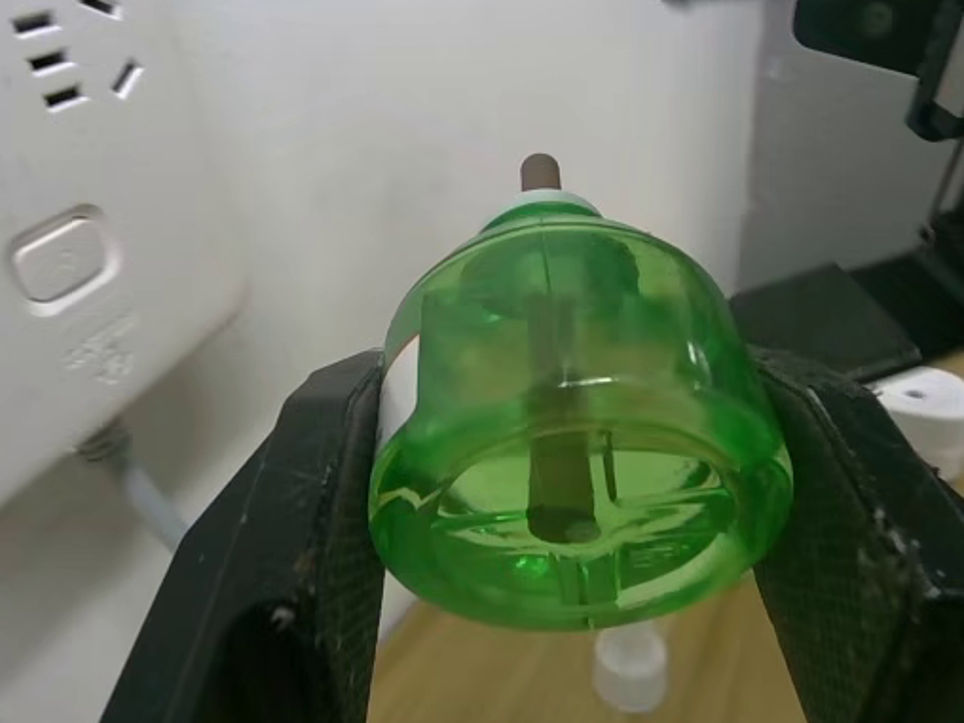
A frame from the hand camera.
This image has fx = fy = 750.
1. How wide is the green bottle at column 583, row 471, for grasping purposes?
47 millimeters.
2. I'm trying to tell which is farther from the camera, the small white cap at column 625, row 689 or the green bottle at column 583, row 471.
The small white cap.
